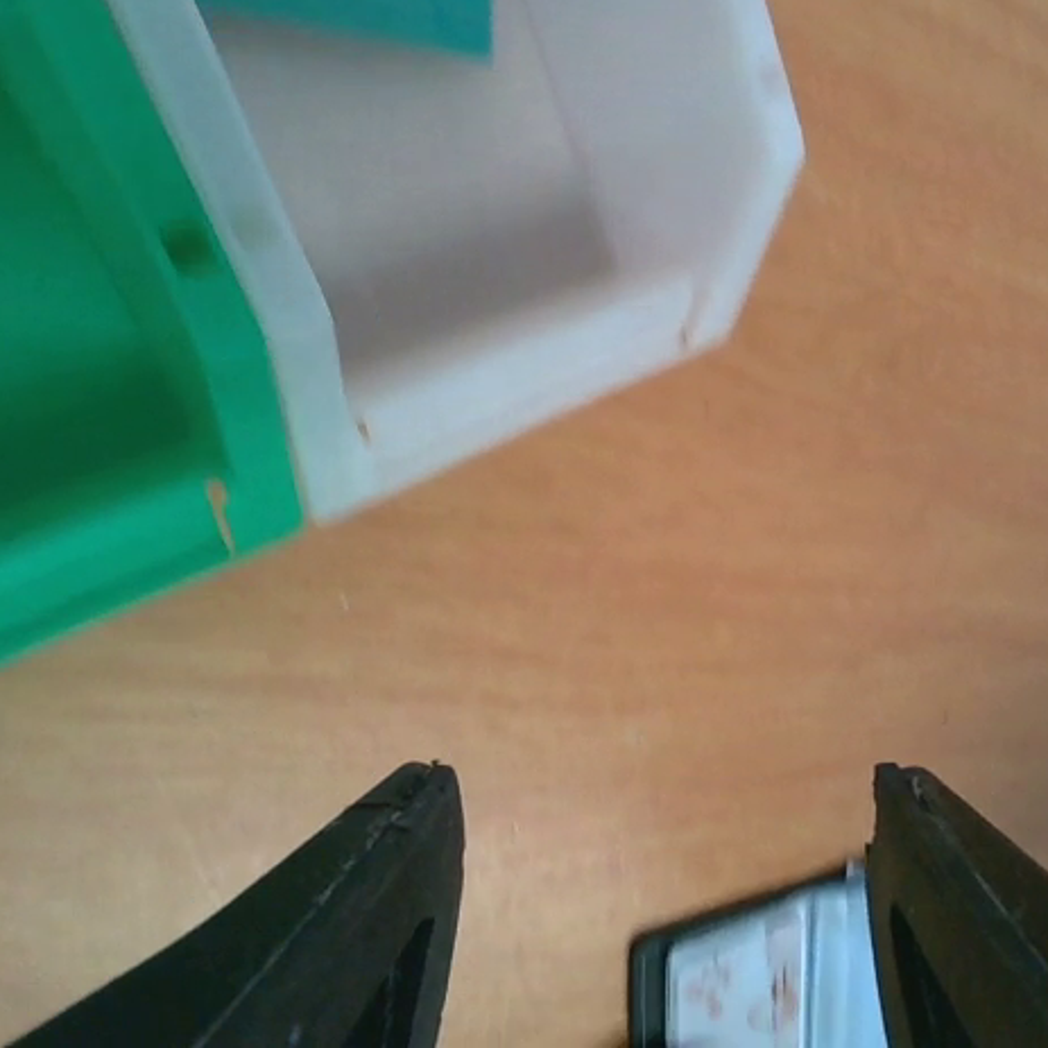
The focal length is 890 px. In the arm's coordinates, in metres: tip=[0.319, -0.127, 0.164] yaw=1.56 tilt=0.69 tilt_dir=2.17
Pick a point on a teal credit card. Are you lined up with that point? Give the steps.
Teal credit card: at (431, 5)
Where the gripper would land, going straight down: (325, 590)
Error right in the image ≈ 0.027 m
Error up in the image ≈ 0.147 m
Image right, in the arm's axes = (cos(yaw), sin(yaw)) = (cos(1.56), sin(1.56)) = (0.011, 1.000)
Image up, in the arm's axes = (-sin(yaw), cos(yaw)) = (-1.000, 0.011)
Move = error right × image right + error up × image up = 0.027 × (0.011, 1.000) + 0.147 × (-1.000, 0.011) = (-0.147, 0.029) m
Target = tip + move = (0.319, -0.127) + (-0.147, 0.029) = (0.172, -0.098) m
Length of the move = √((-0.147)² + 0.029²) = 0.150 m
Lined up (within 0.02 m)? 0.150 ≥ 0.02, so no
